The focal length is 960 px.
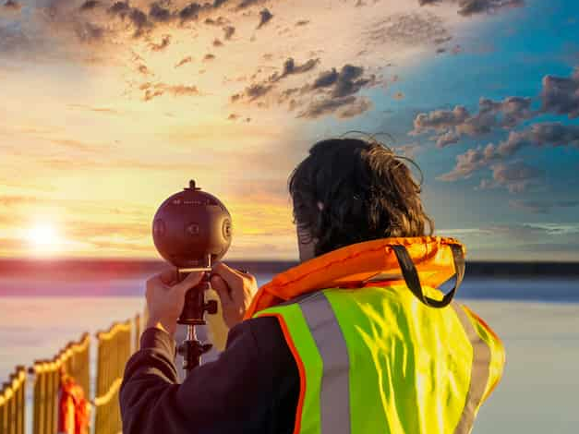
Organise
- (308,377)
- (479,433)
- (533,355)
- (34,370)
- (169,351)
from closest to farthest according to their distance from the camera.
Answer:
(308,377) → (169,351) → (34,370) → (479,433) → (533,355)

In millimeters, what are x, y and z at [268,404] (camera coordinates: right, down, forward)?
(-37, 333, 1686)

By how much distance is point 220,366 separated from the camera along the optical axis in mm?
1685

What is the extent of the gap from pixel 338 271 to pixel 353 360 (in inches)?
6.5

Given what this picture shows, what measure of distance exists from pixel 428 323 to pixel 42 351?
1123 inches

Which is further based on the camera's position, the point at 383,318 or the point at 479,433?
the point at 479,433

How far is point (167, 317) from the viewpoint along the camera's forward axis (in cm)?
212

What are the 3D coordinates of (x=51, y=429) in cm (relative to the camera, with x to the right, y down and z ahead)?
(-172, 154, 678)

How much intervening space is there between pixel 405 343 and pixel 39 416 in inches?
202

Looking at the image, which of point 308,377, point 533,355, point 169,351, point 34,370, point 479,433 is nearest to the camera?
point 308,377

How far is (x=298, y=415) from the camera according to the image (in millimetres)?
1706

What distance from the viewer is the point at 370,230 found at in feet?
6.16

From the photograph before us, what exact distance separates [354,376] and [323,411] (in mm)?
83

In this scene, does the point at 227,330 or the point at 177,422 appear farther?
the point at 227,330

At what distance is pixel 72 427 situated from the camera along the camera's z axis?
6.67 m

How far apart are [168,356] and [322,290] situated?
0.42m

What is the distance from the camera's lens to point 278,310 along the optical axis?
1702mm

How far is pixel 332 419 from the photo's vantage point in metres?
1.72

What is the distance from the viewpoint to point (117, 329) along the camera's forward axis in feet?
38.0

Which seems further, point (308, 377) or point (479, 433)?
point (479, 433)

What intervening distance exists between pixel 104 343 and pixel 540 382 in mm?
16695

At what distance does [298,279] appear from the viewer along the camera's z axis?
5.84 feet

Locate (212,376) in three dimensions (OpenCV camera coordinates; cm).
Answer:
(-14, 28, 169)
